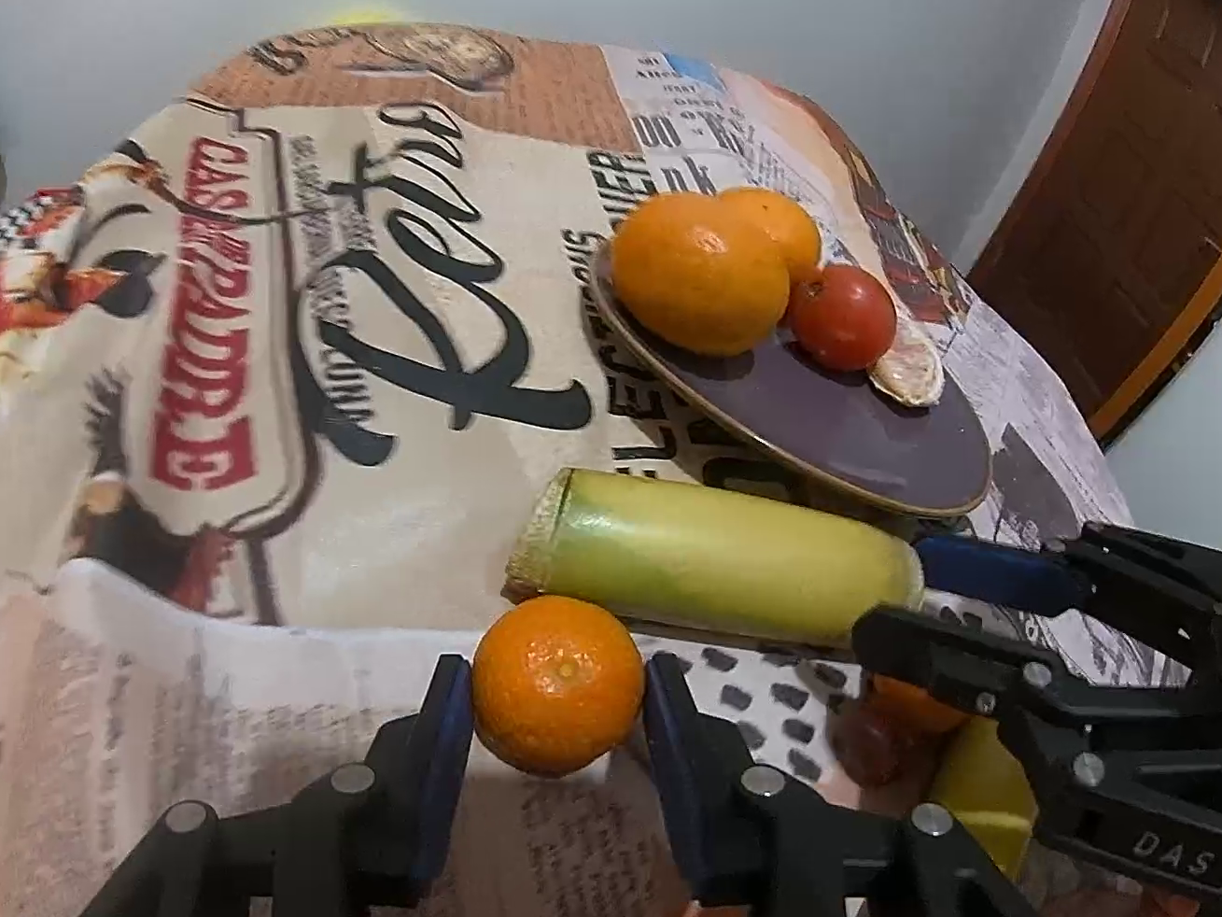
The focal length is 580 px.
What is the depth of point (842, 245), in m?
0.32
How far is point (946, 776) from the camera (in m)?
0.12
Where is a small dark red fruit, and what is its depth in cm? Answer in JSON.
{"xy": [869, 751], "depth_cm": 13.0}
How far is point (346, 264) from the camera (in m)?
0.20
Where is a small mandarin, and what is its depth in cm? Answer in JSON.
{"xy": [558, 685], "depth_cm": 10.6}
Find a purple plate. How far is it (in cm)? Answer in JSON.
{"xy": [860, 417], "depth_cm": 21.9}
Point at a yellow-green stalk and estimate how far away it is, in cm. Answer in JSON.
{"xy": [710, 557], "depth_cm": 13.7}
